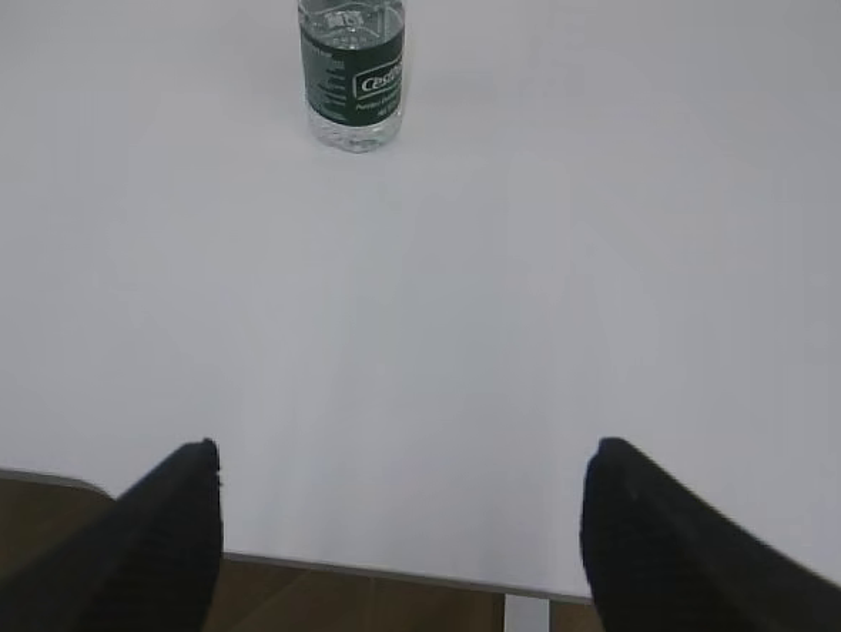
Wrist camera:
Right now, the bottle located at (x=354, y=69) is 30.2 cm from the gripper tips.
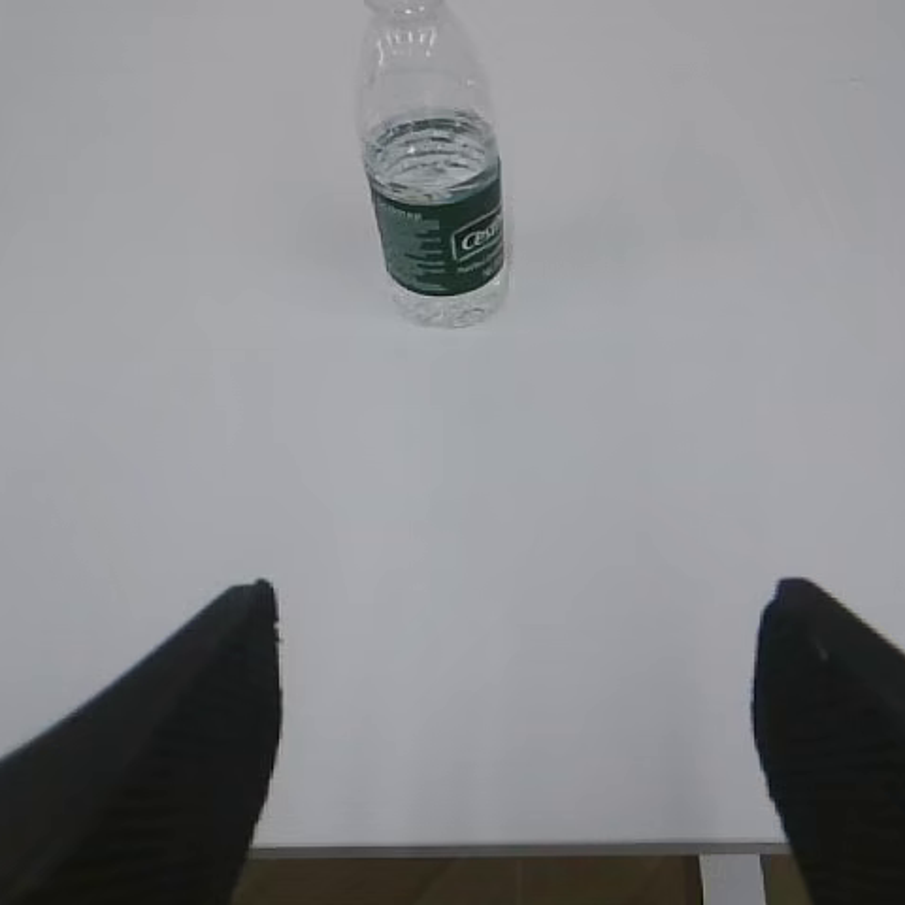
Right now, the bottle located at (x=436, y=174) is 29.8 cm from the gripper tips.
